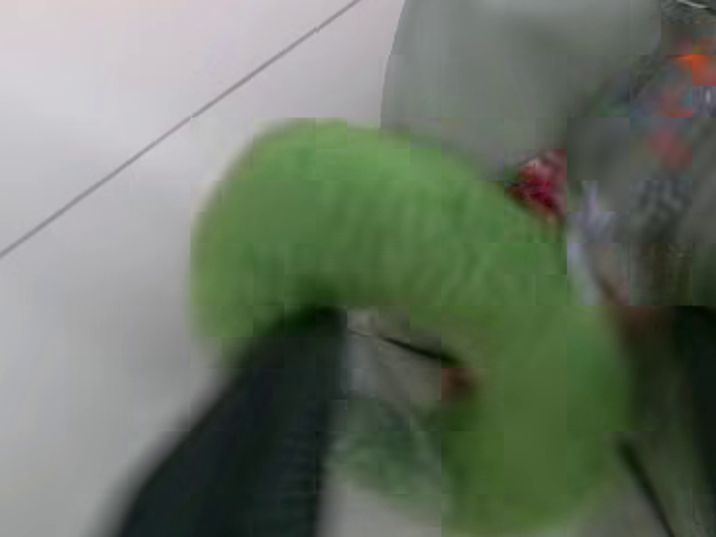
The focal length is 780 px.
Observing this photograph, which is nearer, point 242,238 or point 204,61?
point 242,238

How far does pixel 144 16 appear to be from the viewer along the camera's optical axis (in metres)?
0.308

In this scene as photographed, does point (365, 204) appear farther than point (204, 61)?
No

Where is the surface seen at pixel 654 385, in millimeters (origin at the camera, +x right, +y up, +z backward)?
(39, -15, -99)

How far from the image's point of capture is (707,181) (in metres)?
0.090

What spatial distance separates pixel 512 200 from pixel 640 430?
37 millimetres

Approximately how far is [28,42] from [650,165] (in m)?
0.274

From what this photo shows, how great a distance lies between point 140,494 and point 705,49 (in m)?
0.074

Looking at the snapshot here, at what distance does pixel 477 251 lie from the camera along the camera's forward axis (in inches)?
3.50

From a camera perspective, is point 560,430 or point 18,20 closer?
point 560,430

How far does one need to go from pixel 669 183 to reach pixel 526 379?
0.100ft

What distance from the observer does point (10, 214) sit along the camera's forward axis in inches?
10.13

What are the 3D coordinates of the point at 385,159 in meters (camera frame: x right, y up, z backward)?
(0.004, 0.013, -0.093)

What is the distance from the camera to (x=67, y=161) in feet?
0.882

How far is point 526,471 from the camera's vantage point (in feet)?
0.314

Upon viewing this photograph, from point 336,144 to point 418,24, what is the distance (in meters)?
0.022

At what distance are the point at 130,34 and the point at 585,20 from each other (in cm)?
24.8

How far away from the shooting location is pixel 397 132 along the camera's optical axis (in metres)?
0.106

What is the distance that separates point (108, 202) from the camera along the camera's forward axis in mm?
256

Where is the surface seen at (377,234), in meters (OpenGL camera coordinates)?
(0.003, 0.004, -0.091)

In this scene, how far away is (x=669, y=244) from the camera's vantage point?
9.6cm
